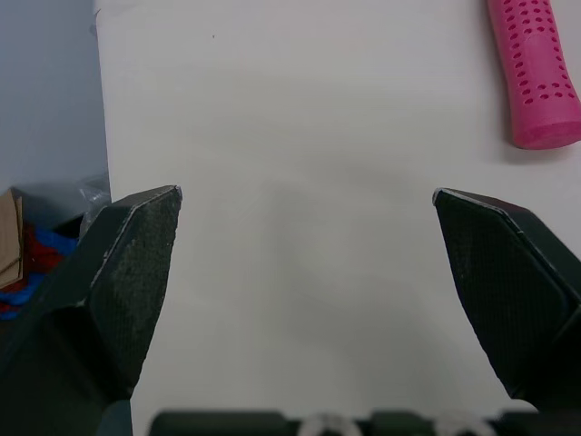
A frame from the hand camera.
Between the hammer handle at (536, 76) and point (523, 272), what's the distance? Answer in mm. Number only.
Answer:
136
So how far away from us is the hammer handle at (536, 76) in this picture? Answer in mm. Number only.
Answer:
158
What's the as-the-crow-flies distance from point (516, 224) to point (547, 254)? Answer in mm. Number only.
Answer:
9
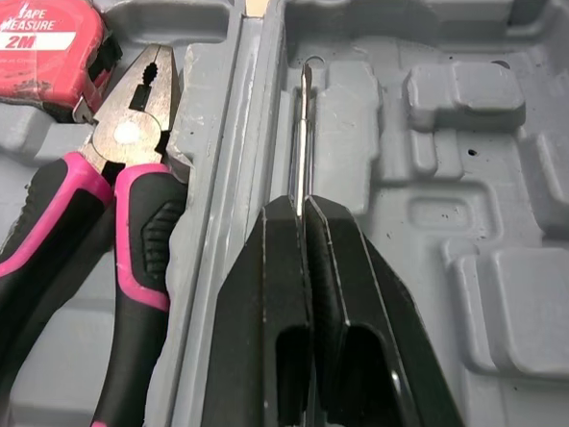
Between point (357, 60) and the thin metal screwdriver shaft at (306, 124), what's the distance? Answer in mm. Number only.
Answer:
40
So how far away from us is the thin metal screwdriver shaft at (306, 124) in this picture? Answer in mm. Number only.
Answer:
123
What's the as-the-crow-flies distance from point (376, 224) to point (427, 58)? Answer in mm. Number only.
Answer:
73
